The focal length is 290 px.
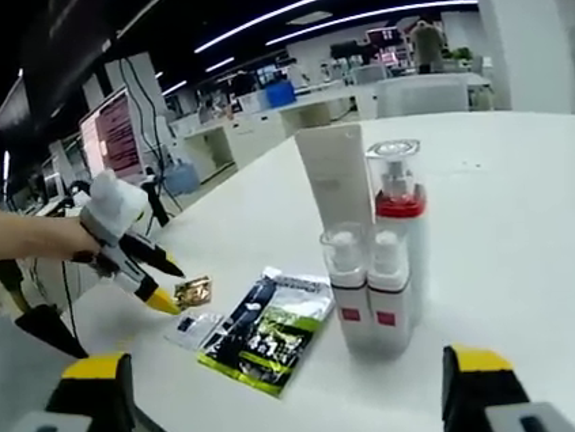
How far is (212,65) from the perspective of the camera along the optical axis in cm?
505.2

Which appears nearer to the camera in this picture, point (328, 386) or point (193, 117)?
point (328, 386)

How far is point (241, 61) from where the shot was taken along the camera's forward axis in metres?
5.12

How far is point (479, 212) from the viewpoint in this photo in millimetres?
351

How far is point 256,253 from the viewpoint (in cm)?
44.0

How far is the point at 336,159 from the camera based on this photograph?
8.26 inches

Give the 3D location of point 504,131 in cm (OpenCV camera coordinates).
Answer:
(62.0, -25.0, 61.3)

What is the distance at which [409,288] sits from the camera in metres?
0.19

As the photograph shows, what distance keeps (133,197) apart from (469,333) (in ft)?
1.28

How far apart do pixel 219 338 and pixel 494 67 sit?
3.08 m

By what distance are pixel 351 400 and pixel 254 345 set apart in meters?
0.12

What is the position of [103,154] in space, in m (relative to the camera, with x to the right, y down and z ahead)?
(-0.514, -0.179, 0.668)

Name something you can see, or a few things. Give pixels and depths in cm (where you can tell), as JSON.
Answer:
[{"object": "lit monitor", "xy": [103, 136], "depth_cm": 64.4}, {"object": "green pouch", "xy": [267, 330], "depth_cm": 28.4}, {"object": "upright bottles", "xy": [389, 292], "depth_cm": 18.4}, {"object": "large round white table", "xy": [562, 256]}]

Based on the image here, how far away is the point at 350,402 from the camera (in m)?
0.19

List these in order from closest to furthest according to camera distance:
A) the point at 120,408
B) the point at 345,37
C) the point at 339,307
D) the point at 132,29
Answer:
1. the point at 120,408
2. the point at 339,307
3. the point at 132,29
4. the point at 345,37

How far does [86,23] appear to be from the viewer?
366 mm

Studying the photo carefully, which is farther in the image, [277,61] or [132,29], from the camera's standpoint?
[277,61]

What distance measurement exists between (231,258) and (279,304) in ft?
0.52
